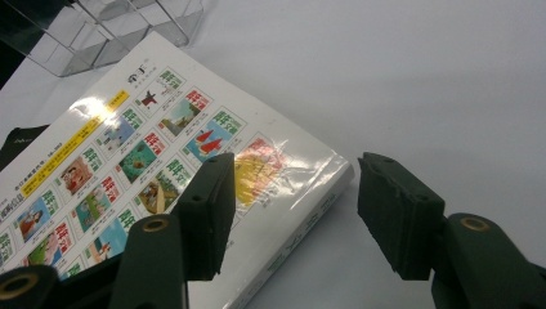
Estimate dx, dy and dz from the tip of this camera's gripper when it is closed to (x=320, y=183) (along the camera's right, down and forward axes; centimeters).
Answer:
(1.3, 0.6, 1.5)

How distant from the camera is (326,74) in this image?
0.184 meters

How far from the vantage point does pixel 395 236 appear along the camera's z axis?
7.5cm

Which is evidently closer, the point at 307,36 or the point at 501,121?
the point at 501,121

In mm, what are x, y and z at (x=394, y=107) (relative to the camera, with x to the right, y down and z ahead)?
(67, -26, 153)

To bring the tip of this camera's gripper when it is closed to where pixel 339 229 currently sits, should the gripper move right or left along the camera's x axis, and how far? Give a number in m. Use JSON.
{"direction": "right", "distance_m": 0.023}

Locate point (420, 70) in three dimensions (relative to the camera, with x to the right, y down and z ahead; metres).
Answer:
(0.083, -0.048, 0.157)

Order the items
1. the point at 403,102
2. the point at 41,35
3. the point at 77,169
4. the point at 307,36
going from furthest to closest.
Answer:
the point at 41,35 → the point at 307,36 → the point at 77,169 → the point at 403,102

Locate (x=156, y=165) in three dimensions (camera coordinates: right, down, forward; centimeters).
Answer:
(-6.8, 0.6, 16.4)

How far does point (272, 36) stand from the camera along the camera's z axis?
0.738 feet

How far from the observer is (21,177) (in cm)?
19.7

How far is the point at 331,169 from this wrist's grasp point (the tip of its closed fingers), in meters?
0.024

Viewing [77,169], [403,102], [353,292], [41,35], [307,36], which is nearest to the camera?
[353,292]

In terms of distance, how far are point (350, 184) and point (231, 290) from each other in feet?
0.248

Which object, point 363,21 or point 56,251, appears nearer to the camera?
point 56,251

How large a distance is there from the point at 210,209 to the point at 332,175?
0.231 feet

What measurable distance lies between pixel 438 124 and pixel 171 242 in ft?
0.443

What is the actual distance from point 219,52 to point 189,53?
37mm

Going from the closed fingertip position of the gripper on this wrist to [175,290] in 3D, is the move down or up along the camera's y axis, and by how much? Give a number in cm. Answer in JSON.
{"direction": "down", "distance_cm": 1.7}

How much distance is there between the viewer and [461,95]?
0.141 metres

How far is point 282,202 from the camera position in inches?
5.09

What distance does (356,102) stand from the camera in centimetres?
16.4

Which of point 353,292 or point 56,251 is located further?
point 56,251

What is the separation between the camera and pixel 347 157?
0.150 m

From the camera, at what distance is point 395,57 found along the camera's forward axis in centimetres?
16.7

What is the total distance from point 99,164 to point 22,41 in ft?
0.892

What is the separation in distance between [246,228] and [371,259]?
0.187ft
